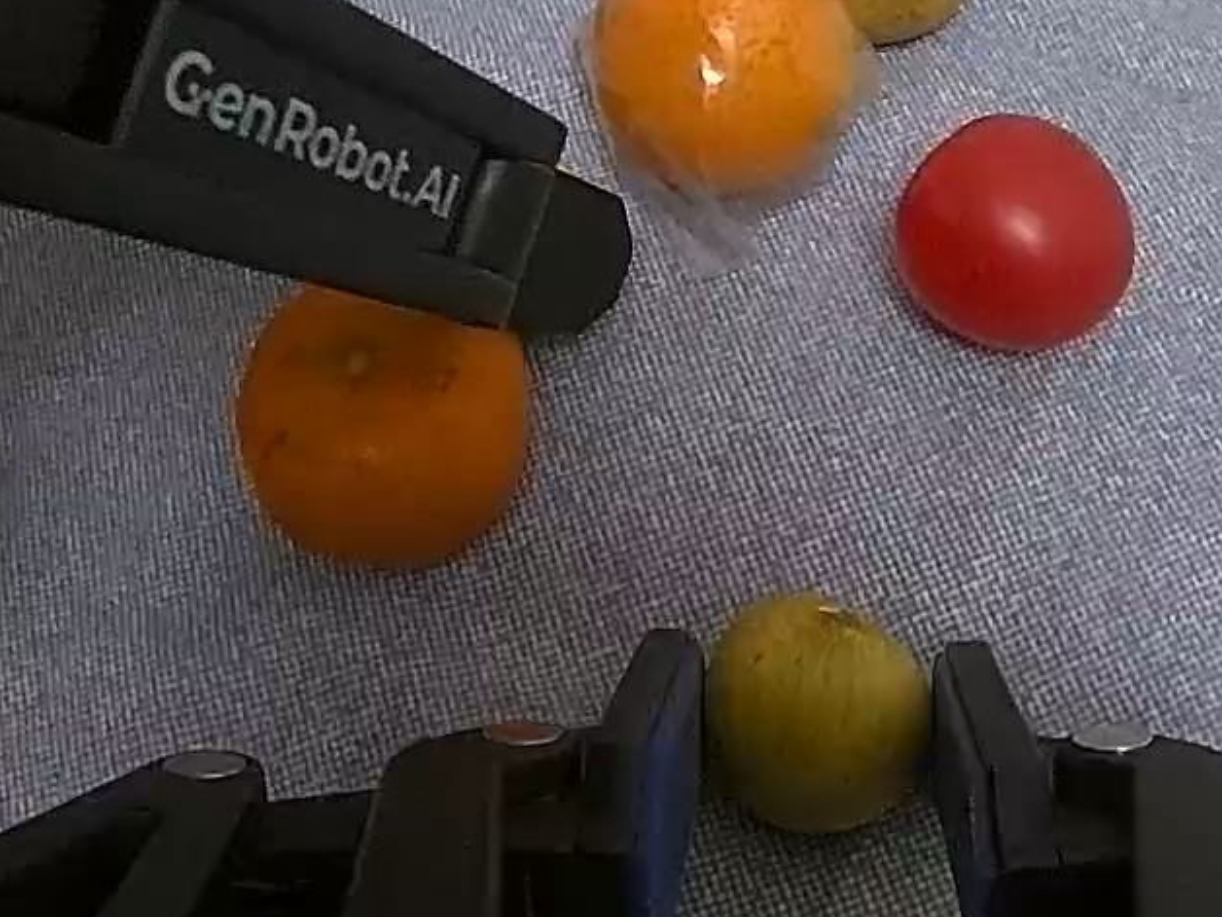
Q: To carry the red fruit seen at (1012, 234) over to the orange fruit seen at (386, 427), should the arm head toward the right side of the frame?
(a) no
(b) yes
A: a
Q: When passing the red fruit seen at (1012, 234) over to the orange fruit seen at (386, 427), does the object travel rightward in the photo?
(a) no
(b) yes
A: a
